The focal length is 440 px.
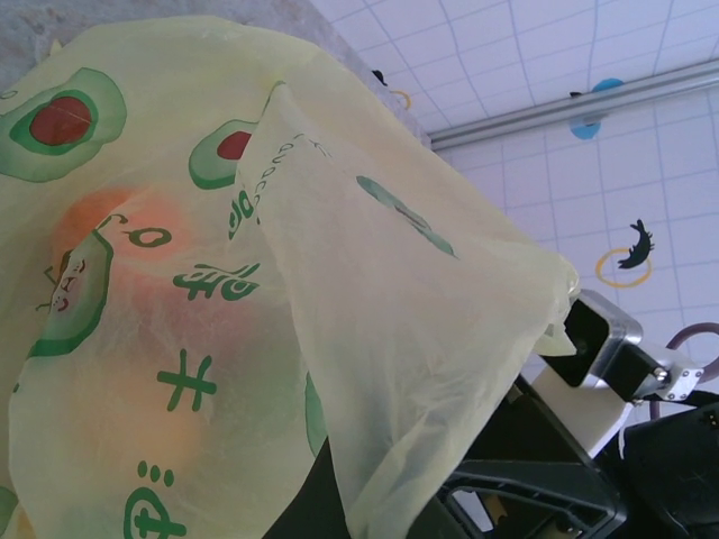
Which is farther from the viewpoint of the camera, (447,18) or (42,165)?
(447,18)

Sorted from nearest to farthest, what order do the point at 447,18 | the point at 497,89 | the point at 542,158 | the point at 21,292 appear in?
the point at 21,292
the point at 447,18
the point at 497,89
the point at 542,158

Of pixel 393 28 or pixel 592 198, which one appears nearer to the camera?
pixel 393 28

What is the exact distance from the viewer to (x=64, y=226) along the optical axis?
212 millimetres

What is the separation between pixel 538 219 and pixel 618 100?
231mm

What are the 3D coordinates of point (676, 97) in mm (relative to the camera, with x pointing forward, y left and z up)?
(713, -522, 286)

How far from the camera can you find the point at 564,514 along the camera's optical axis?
0.559ft

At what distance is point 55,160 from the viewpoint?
212mm

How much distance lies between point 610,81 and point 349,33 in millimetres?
453

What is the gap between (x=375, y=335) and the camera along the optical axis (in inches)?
4.40

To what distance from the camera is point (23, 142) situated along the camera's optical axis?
0.662 feet

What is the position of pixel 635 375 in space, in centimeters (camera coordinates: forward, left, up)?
(20.6, -13.1, -4.9)

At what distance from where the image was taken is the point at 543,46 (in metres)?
0.62

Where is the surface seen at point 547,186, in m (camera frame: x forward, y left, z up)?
(0.792, -0.343, 0.153)

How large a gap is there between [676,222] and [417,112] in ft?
1.53

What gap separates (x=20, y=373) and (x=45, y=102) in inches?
5.03

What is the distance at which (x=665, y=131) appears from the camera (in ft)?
2.36

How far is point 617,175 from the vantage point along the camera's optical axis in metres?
0.75

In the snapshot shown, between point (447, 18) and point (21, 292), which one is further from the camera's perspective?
point (447, 18)

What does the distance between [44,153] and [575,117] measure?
0.80 meters

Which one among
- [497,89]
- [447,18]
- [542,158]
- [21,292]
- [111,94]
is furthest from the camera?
[542,158]

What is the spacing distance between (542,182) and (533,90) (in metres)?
0.16

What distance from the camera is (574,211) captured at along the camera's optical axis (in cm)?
76.9
